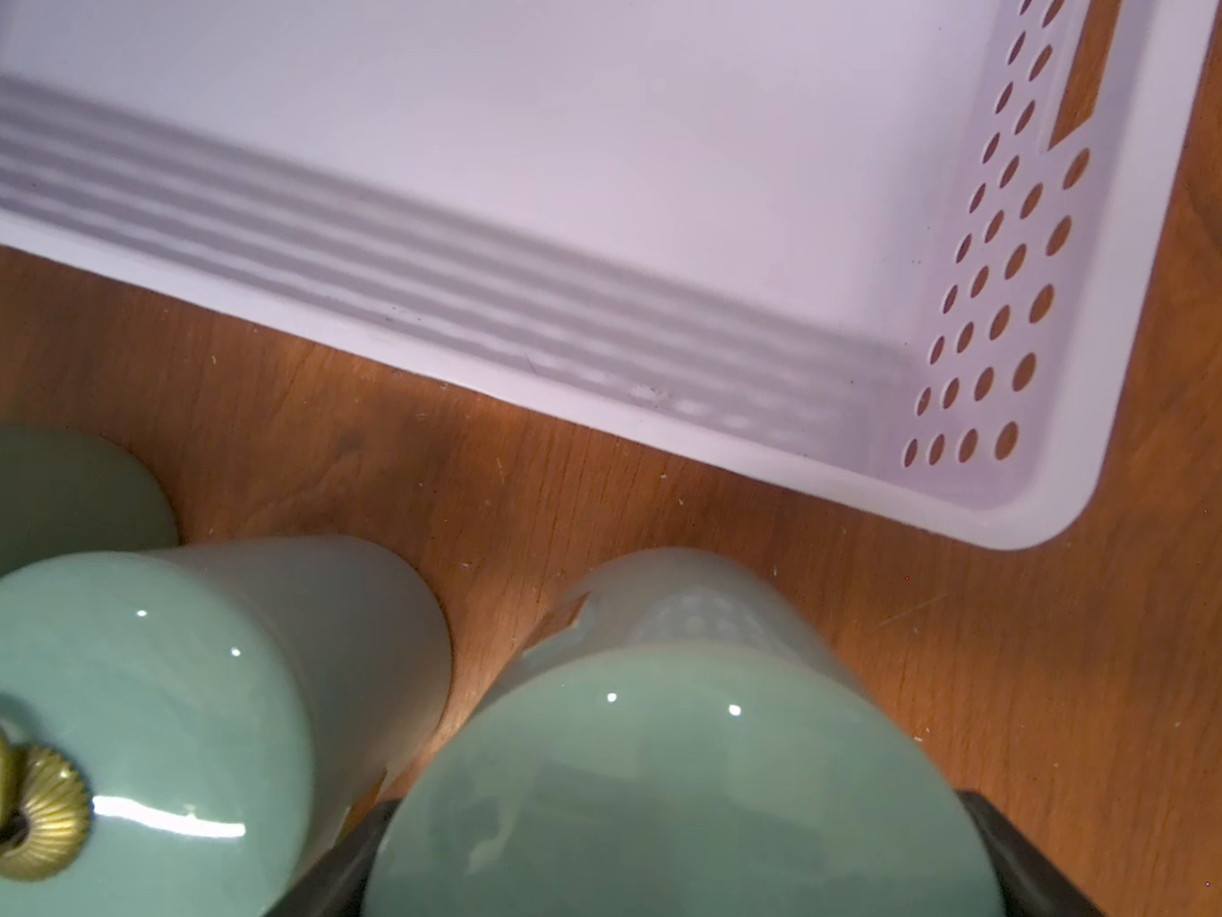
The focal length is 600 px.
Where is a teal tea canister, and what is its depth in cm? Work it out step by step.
Location: (682, 845)
Edge pixels: (410, 793), (953, 793)
Span in the image = 953 - 410 = 543 px
Real span: about 6.0 cm
Distance = focal length * real span / span in the image = 600 * 6.0 / 543 = 6.6 cm
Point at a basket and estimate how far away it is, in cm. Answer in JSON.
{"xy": [705, 207], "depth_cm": 19.7}
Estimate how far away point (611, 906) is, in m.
0.060
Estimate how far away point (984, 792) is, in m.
0.199
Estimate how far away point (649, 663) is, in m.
0.066
